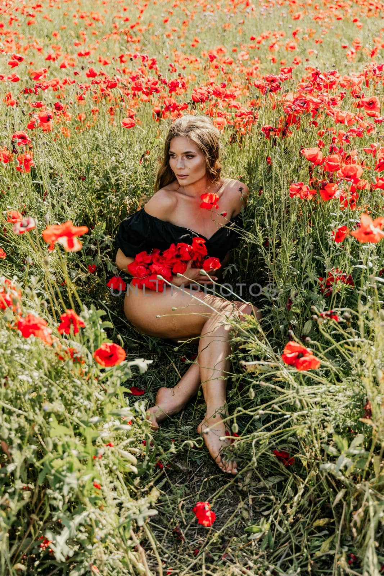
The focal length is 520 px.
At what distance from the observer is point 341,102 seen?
3273mm

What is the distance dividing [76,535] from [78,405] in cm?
37

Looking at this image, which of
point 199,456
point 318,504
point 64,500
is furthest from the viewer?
point 199,456

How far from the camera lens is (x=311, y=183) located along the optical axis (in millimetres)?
2543

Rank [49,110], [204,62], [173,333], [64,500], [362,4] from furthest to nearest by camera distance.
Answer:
[362,4] → [204,62] → [49,110] → [173,333] → [64,500]

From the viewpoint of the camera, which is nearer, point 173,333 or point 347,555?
point 347,555

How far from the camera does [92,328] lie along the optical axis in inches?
65.1

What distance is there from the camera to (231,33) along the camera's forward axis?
23.1ft

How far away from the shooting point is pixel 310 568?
1709 millimetres

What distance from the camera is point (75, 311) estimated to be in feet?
10.3

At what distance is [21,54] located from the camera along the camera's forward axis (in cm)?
507

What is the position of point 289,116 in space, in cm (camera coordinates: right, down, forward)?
(52, -92, 280)

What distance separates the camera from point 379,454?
1667mm

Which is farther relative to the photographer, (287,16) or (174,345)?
(287,16)

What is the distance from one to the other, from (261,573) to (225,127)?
269 centimetres

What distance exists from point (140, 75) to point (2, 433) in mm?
3117

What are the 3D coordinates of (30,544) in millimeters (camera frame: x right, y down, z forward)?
(-482, 765, 1555)

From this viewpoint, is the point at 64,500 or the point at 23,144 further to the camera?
the point at 23,144

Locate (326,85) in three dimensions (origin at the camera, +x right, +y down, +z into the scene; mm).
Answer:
(749, -1126, 2900)

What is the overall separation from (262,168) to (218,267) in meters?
0.51

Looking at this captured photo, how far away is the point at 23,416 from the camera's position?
158 centimetres

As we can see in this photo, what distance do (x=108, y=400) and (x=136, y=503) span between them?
343 millimetres

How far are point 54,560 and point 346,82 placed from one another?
2.99m
